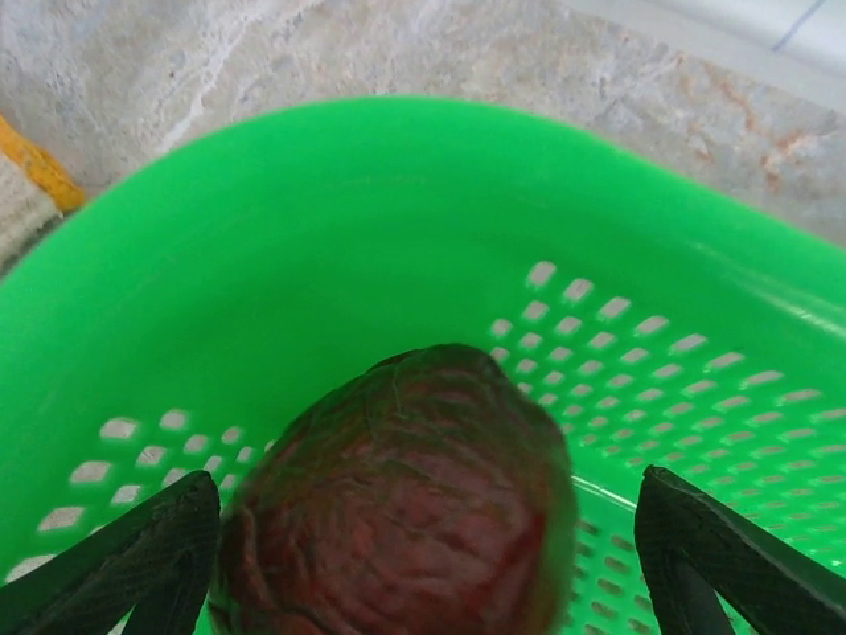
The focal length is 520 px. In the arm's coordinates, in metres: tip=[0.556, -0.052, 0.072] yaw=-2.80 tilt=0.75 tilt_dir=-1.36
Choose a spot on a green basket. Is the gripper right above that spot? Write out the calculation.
Green basket: pixel (331, 225)
Going straight down, the gripper lands at: (428, 498)
Error right in the image: about -0.018 m
Error up in the image: about 0.044 m
Image right, in the arm's axes = (cos(yaw), sin(yaw)) = (cos(-2.80), sin(-2.80)) = (-0.942, -0.335)
Image up, in the arm's axes = (-sin(yaw), cos(yaw)) = (0.335, -0.942)
Move = error right * image right + error up * image up = -0.018 * (-0.942, -0.335) + 0.044 * (0.335, -0.942) = (0.032, -0.035) m
Target = tip + move = (0.556, -0.052) + (0.032, -0.035) = (0.588, -0.087) m
Length of the move = sqrt(0.032^2 + (-0.035)^2) = 0.047 m
Lined up (within 0.02 m)? 0.047 >= 0.02, so no
